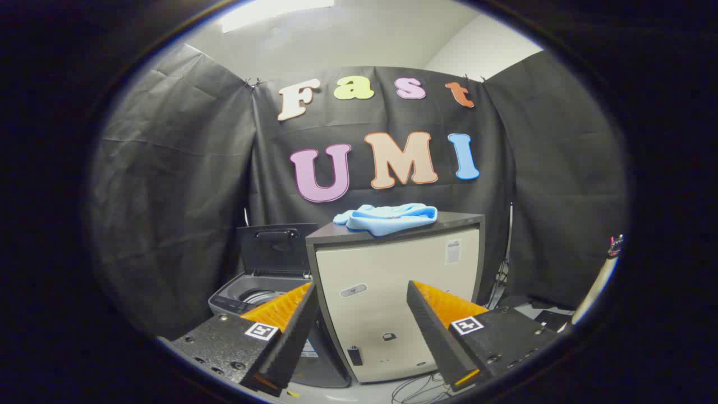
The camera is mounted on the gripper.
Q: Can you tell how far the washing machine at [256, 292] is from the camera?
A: ~54.1 centimeters.
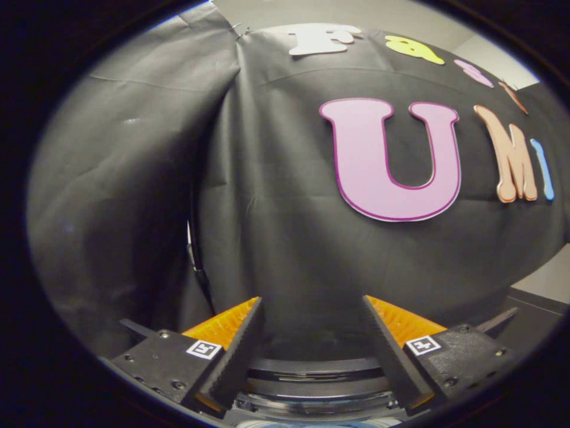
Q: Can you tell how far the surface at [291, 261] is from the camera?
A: ~33.9 centimeters.
